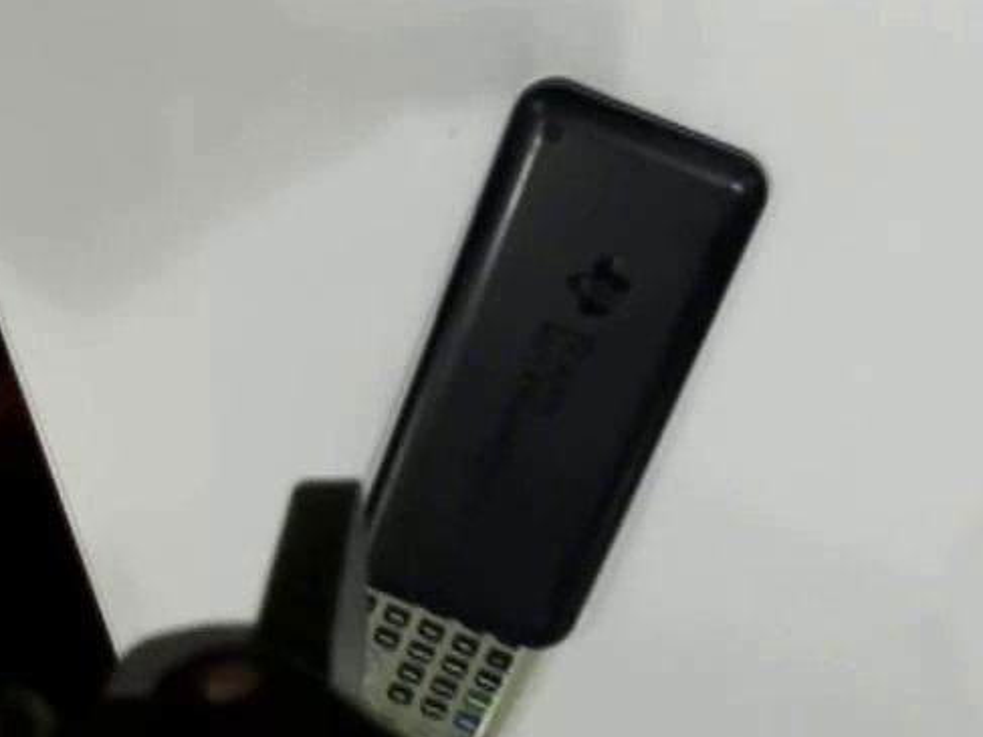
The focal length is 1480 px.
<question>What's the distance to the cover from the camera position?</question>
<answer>49.3 centimetres</answer>
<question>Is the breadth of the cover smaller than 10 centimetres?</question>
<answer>yes</answer>
